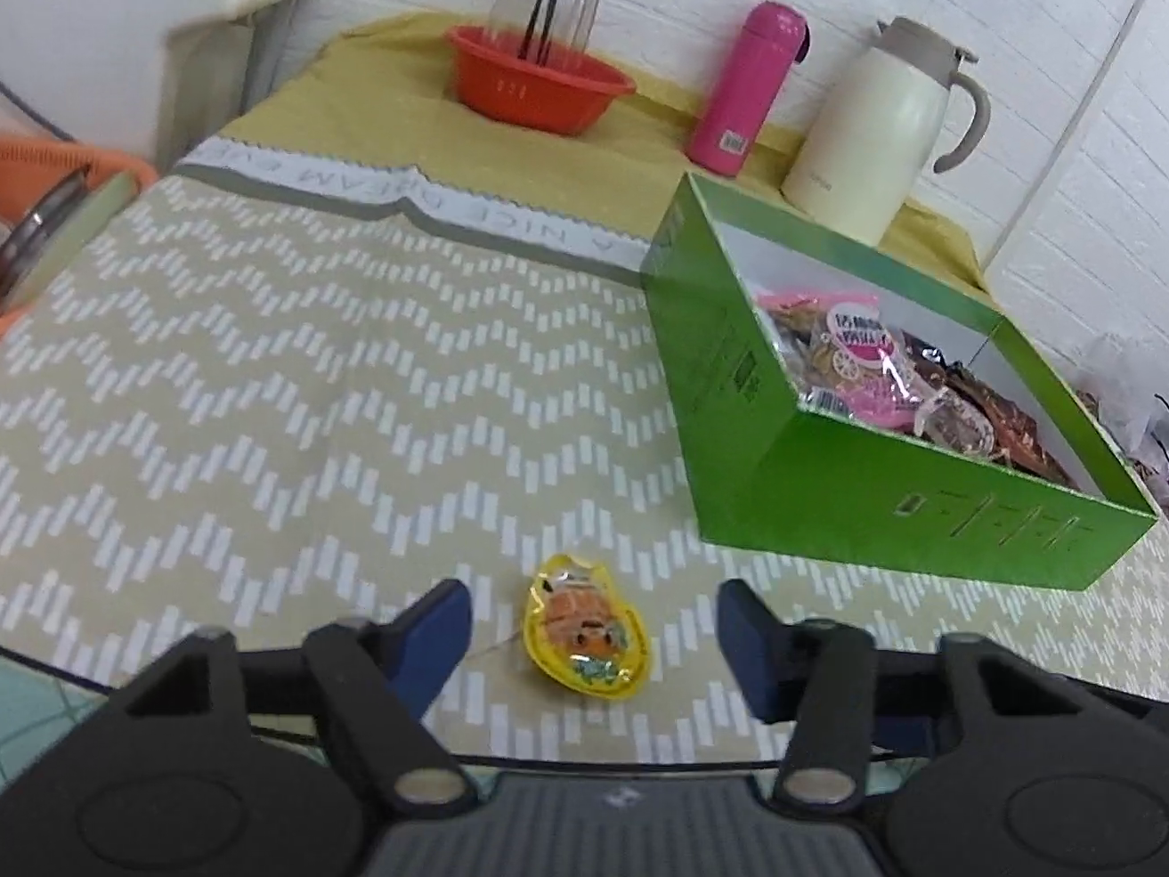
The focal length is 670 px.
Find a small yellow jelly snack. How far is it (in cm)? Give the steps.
Pixel: (585, 637)
Opposite edges: (524, 609), (648, 645)
Apparent size = √((648 − 524)² + (645 − 609)²) = 129 px
True size ≈ 3.7 cm
Depth = focal length × true size / apparent size = 670 × 3.7 / 129 = 19.2 cm
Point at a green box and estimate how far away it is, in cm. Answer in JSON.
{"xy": [783, 476], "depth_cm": 22.5}
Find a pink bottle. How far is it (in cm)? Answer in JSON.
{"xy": [773, 38], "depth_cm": 57.8}
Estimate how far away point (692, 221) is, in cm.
32.3
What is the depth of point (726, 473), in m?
0.24
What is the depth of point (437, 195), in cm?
37.1
